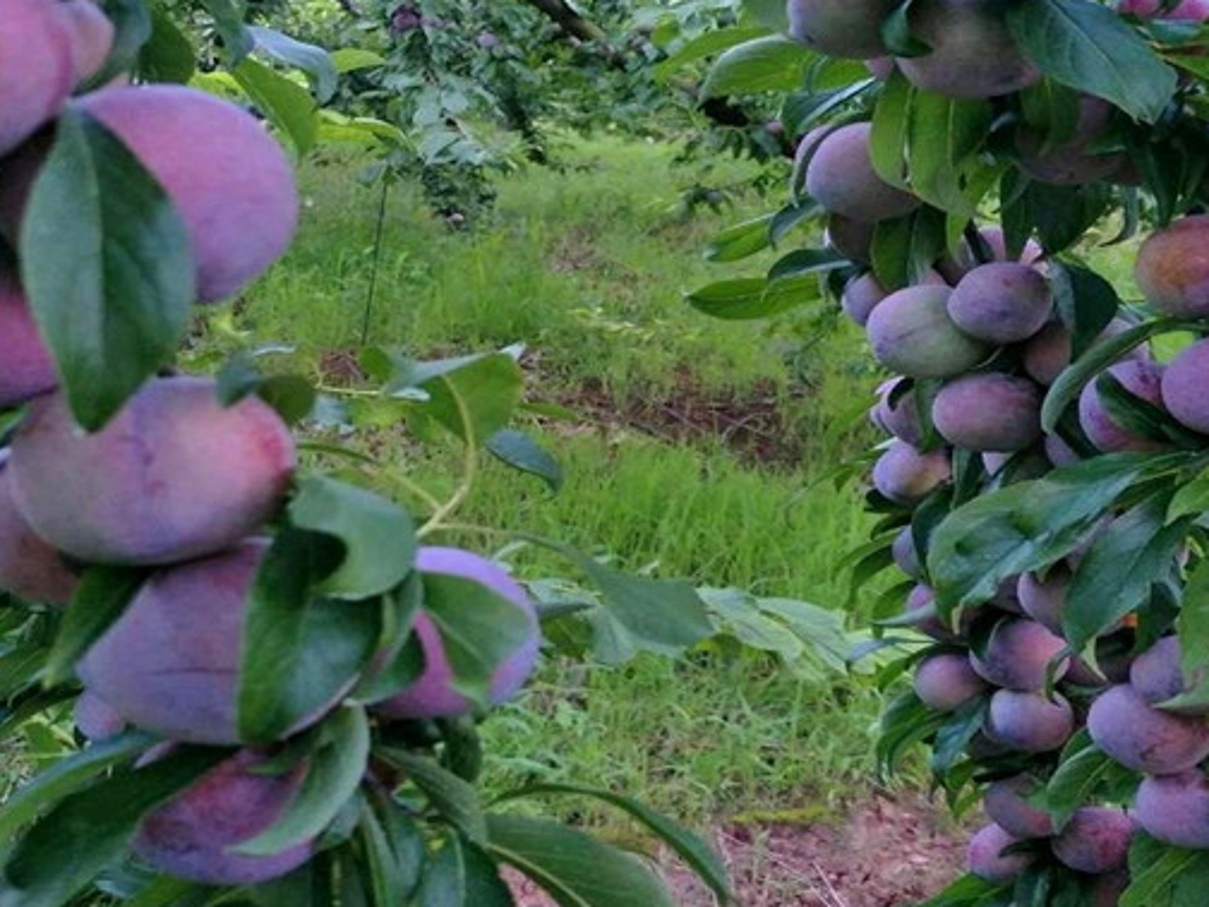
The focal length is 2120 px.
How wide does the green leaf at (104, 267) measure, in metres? 0.025
